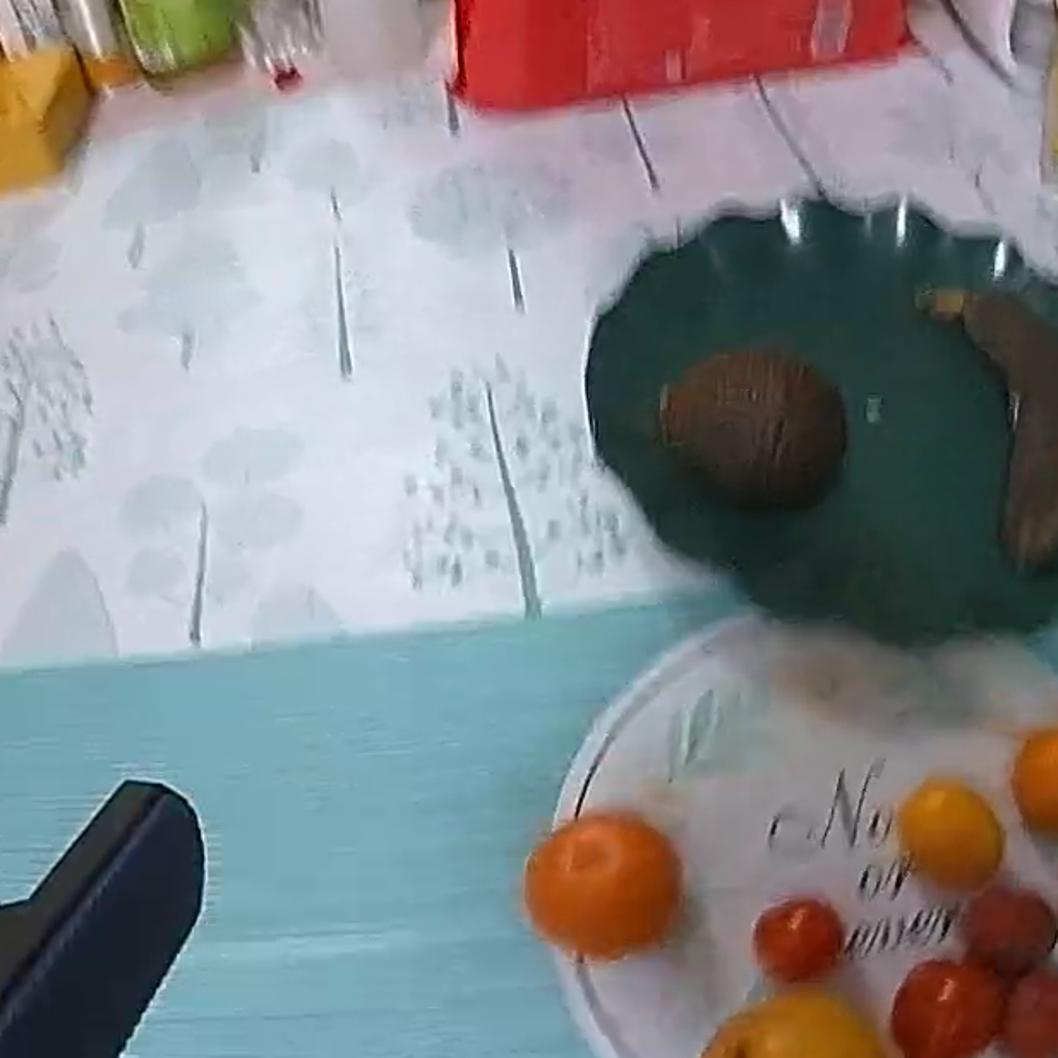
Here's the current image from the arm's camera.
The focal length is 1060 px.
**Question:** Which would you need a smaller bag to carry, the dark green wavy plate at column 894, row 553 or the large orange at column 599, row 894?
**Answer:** the large orange

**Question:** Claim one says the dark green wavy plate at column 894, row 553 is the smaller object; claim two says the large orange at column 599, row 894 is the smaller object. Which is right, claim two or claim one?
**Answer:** claim two

